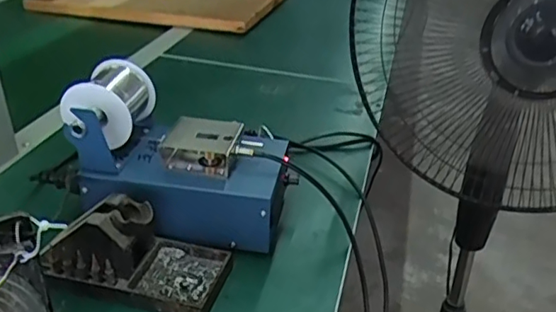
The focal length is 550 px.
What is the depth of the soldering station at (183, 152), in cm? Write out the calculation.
Edge pixels: (63, 94), (297, 182)
Physical size ≈ 24.2 cm
Size in the image = √((297 - 63)² + (182 - 94)²) = 250 px
Distance = focal length × physical size / size in the image = 550 × 24.2 / 250 = 53.2 cm
